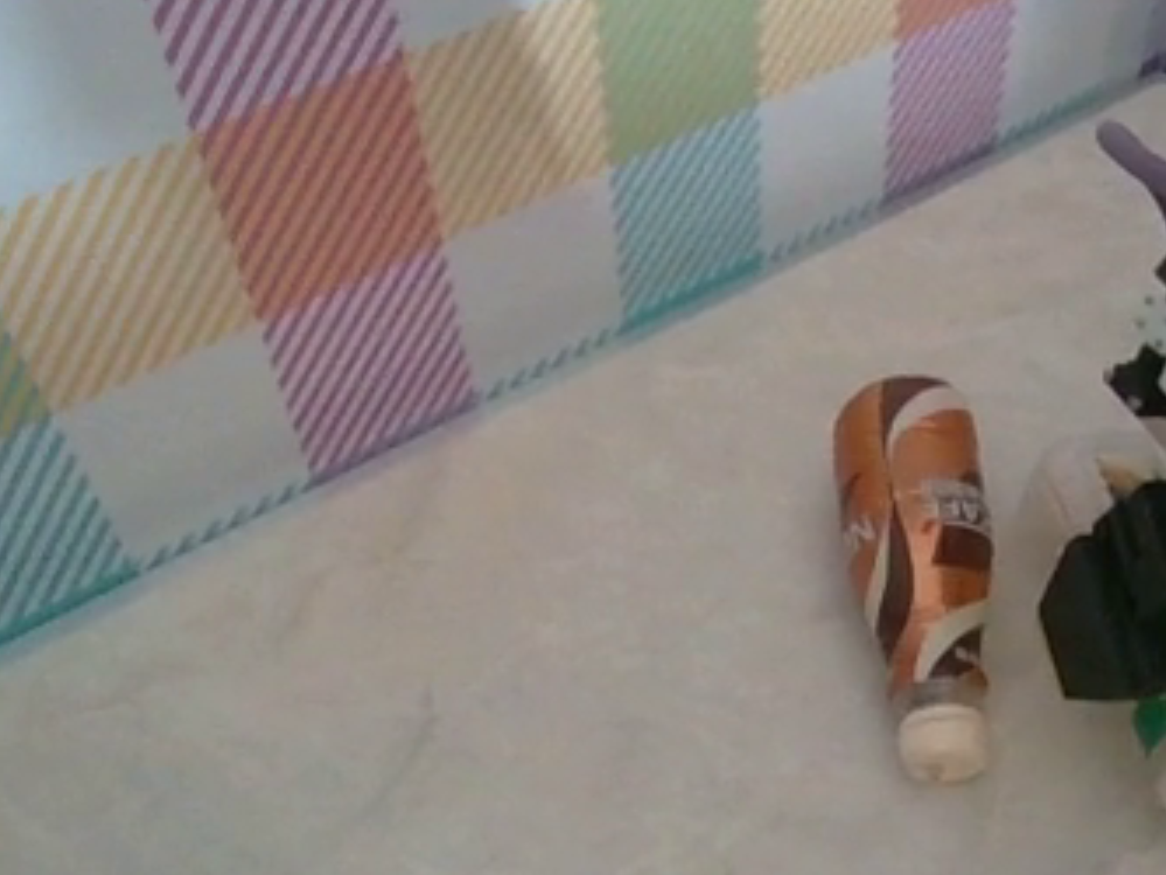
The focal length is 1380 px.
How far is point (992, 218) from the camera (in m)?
0.731
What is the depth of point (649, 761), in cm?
52.7
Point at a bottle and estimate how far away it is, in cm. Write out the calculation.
Position in the image: (905, 442)
Edges: (854, 590), (989, 570)
Apparent size = sqrt((989 - 854)^2 + (590 - 570)^2) = 136 px
Actual size: about 5.2 cm
Depth = focal length * actual size / apparent size = 1380 * 5.2 / 136 = 52.8 cm
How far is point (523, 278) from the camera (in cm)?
63.9
